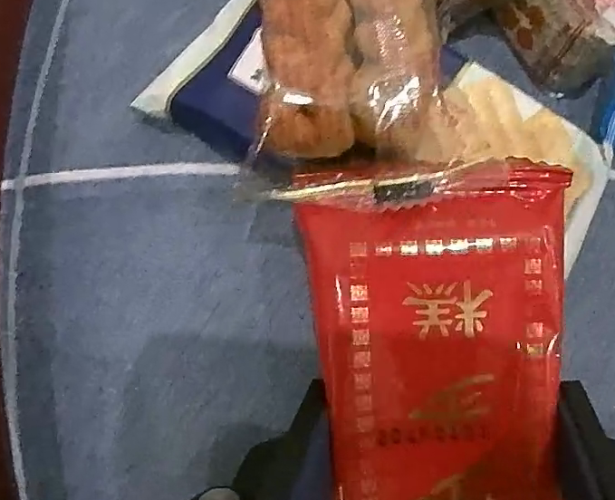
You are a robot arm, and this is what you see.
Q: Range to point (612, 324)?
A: Its depth is about 12.9 cm.
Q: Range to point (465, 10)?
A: Its depth is about 14.2 cm.
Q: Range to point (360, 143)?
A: Its depth is about 11.2 cm.
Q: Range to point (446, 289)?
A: Its depth is about 10.5 cm.
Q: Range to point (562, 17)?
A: Its depth is about 12.8 cm.
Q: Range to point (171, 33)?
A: Its depth is about 16.2 cm.
